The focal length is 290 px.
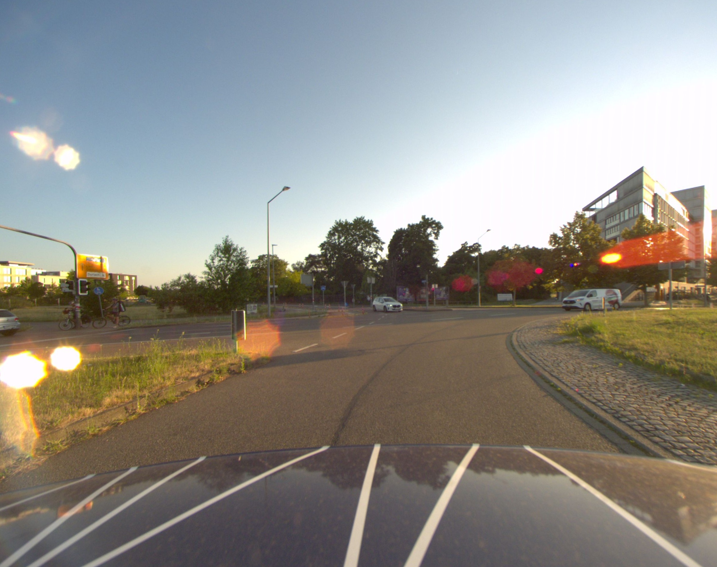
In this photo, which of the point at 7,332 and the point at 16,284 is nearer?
the point at 7,332

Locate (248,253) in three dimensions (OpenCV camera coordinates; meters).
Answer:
(-11.06, -2.98, 30.77)

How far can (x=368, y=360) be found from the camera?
753 cm

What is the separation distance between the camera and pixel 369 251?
239 feet

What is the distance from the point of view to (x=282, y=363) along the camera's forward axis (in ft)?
24.7

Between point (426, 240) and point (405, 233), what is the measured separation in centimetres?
406

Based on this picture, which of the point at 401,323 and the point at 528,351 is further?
the point at 401,323

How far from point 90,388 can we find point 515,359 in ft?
27.8

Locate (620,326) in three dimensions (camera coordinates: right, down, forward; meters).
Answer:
(10.09, 1.64, 10.44)

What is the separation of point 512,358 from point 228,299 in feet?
93.2

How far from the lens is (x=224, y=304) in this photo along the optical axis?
98.3 ft

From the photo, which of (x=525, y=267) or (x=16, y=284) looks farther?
(x=16, y=284)

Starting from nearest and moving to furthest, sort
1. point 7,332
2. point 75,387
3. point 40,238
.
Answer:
point 75,387, point 7,332, point 40,238

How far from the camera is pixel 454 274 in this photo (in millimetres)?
56125

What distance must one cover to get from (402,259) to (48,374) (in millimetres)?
49949

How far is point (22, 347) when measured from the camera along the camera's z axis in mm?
12683

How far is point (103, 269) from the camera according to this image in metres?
20.5

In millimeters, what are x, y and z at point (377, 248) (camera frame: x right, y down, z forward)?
(4918, -8209, 70260)

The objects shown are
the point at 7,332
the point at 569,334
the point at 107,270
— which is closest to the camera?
the point at 569,334

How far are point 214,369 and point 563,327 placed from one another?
13.2 m

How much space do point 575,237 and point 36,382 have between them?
50.9 meters

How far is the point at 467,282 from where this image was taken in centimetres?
5651

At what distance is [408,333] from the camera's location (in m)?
12.5
